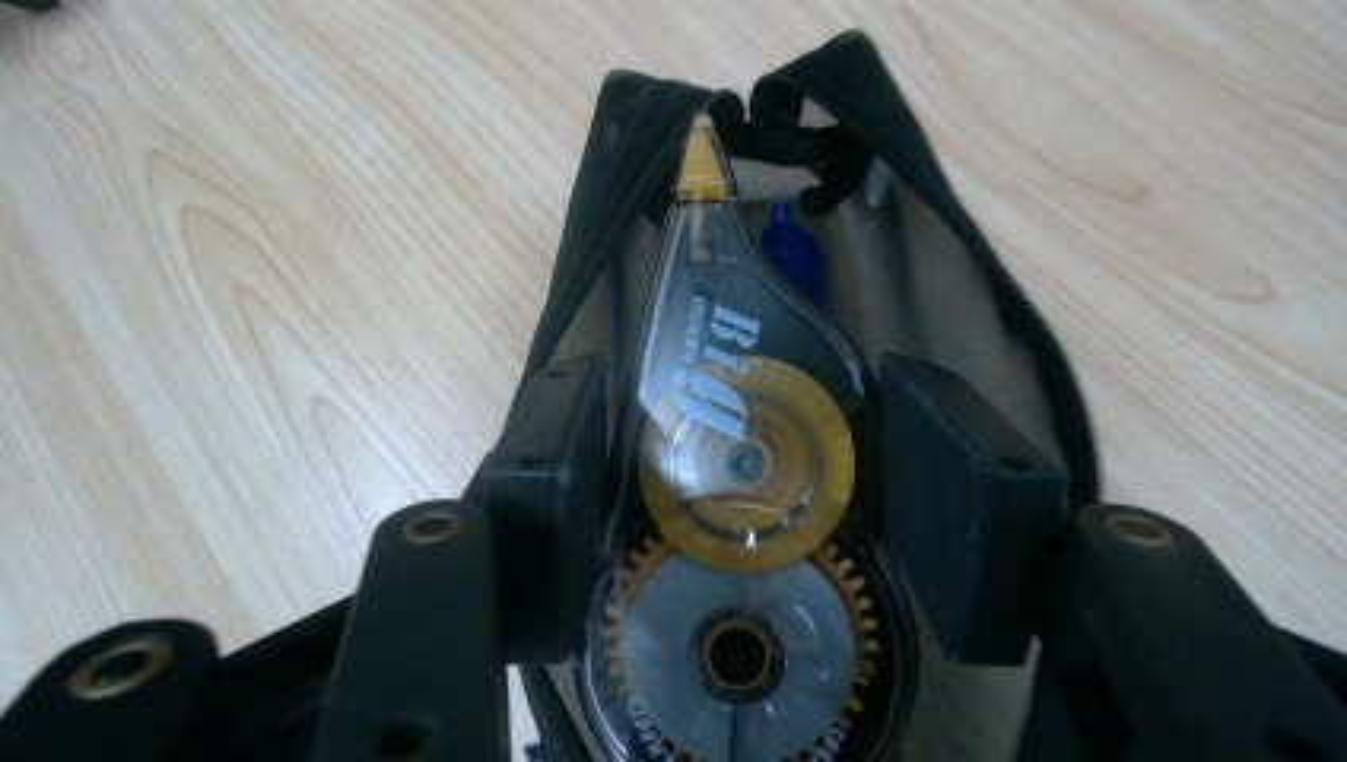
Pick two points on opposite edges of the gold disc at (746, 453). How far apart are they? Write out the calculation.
Actual span ≈ 2.9 cm
Edges: (746, 360), (746, 569)
Apparent span = 569 - 360 = 209 px
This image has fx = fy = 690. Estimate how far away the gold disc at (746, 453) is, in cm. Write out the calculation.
Depth = focal length * actual span / apparent span = 690 * 2.9 / 209 = 9.6 cm
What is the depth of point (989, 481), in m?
0.072
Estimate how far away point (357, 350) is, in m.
0.207
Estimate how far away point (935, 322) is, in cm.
19.4
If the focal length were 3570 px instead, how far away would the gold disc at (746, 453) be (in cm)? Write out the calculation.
Depth = focal length * actual span / apparent span = 3570 * 2.9 / 209 = 49.5 cm
